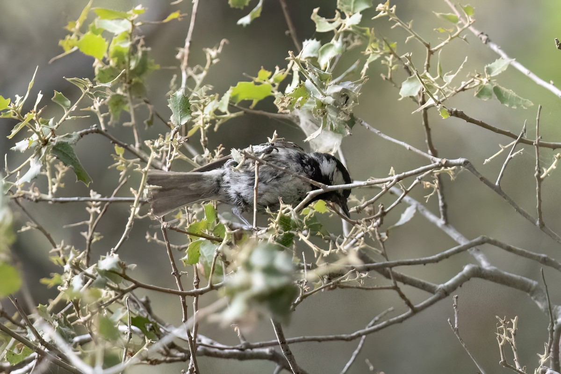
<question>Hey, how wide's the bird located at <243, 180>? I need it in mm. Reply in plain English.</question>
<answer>The estimated width of the bird located at <243, 180> is 46 mm.</answer>
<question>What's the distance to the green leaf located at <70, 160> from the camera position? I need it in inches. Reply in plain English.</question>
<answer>In camera coordinates, the green leaf located at <70, 160> has a depth of 13.1 in.</answer>
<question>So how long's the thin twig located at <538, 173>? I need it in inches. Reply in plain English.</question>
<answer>The physical length of the thin twig located at <538, 173> comes to roughly 2.2 in.</answer>
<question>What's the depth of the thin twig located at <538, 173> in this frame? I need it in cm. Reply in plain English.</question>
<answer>In camera coordinates, the thin twig located at <538, 173> has a depth of 33.5 cm.</answer>
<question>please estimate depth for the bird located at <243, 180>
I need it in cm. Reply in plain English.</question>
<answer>The bird located at <243, 180> lies at roughly 42.8 cm from the camera.</answer>
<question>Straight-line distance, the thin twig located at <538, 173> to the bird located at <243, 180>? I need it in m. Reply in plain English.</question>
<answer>As the crow flies, the thin twig located at <538, 173> to the bird located at <243, 180> is 0.169 m.</answer>
